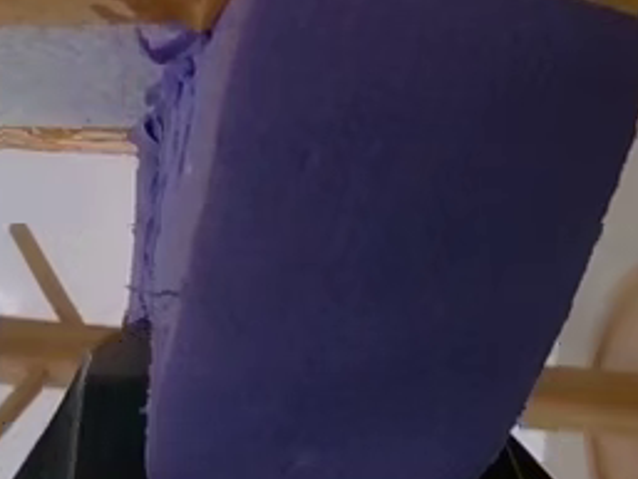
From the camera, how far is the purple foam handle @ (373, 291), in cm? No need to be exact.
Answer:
Around 6 cm.
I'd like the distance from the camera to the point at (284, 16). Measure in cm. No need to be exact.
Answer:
6 cm or so.
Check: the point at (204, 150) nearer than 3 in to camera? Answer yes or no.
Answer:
yes
